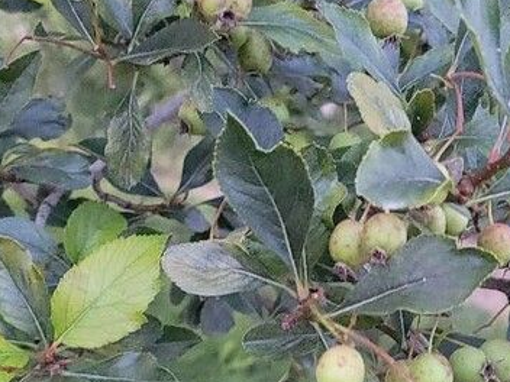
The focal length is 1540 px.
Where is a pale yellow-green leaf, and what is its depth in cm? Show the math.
Position in the image: (107, 293)
Edges: (58, 342), (162, 236)
Size in the image = √((162 - 58)² + (342 - 236)²) = 148 px
True size ≈ 3.9 cm
Distance from the camera = focal length × true size / size in the image = 1540 × 3.9 / 148 = 40.6 cm
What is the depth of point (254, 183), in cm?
36.0
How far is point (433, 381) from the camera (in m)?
0.382
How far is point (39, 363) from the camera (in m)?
0.407
